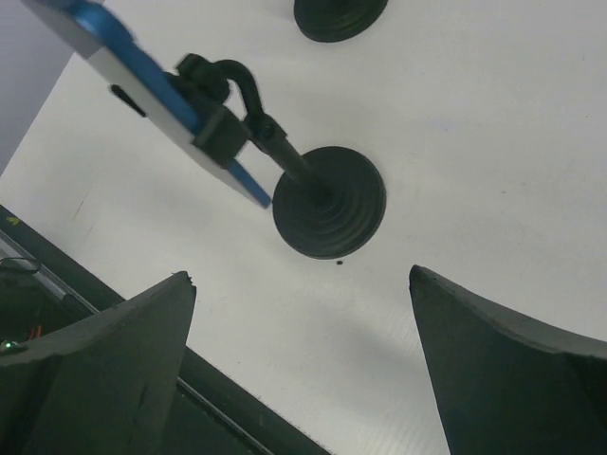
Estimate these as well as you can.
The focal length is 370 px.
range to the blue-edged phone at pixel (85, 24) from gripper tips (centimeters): 11.1
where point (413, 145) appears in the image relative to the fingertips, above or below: above
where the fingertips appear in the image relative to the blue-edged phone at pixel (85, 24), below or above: below
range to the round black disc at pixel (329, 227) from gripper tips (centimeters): 19.7
